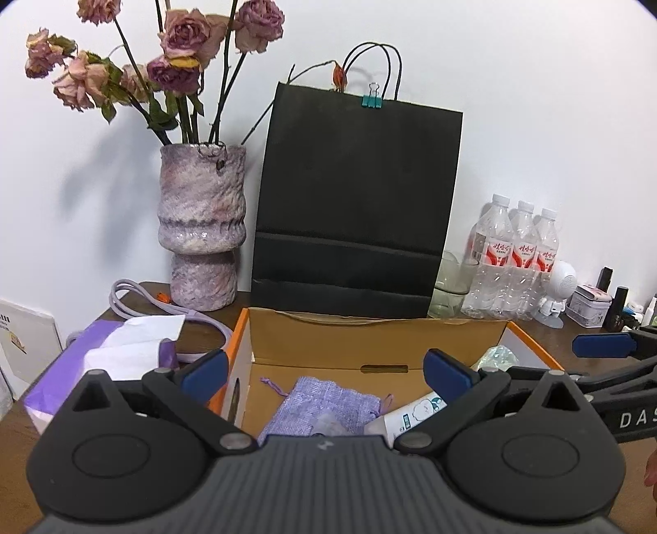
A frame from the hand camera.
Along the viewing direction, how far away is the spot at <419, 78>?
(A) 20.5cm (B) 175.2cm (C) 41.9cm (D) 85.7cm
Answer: (C) 41.9cm
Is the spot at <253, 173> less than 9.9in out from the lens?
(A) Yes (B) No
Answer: (B) No
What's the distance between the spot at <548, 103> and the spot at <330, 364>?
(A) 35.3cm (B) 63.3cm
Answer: (B) 63.3cm
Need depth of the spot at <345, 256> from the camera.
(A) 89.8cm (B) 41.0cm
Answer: (B) 41.0cm
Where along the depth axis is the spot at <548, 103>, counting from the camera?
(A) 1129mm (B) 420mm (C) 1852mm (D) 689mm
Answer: (B) 420mm
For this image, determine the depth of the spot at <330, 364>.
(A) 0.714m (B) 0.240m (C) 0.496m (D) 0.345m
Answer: (D) 0.345m
